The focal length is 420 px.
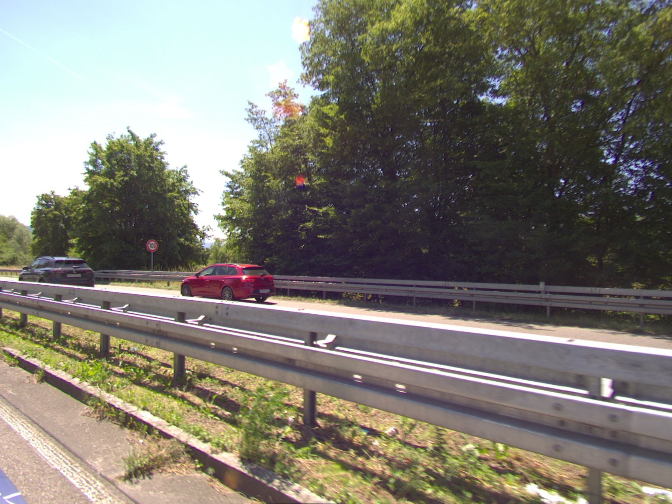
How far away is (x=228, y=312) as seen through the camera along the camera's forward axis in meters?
13.5

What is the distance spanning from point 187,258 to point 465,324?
30.2 meters

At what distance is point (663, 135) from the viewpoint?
37.2 feet

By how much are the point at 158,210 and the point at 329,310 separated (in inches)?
1037

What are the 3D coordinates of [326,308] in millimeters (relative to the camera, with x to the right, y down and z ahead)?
(-367, 2021, 15369)

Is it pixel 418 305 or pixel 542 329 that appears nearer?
pixel 542 329

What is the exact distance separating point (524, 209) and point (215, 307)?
36.3ft

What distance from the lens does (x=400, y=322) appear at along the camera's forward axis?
11329mm

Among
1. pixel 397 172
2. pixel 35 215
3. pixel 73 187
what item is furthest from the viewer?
pixel 35 215

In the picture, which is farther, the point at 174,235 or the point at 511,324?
the point at 174,235

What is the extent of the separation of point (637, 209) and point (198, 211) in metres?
35.3

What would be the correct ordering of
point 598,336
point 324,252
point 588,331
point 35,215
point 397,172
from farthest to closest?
point 35,215 > point 324,252 > point 397,172 > point 588,331 > point 598,336

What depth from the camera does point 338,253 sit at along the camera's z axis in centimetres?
1842

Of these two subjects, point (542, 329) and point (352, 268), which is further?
point (352, 268)

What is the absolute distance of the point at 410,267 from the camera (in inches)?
664

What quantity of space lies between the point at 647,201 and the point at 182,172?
119 ft

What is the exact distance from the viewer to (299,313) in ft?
44.5

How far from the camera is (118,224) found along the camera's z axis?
31966 mm

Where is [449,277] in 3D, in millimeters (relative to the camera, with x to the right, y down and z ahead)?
(4149, 899, 15673)

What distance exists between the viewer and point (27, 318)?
10033mm

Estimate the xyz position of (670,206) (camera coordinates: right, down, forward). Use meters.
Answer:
(9.26, -1.24, 12.21)

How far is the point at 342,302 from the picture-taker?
18033 mm

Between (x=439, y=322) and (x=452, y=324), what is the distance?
0.36 meters
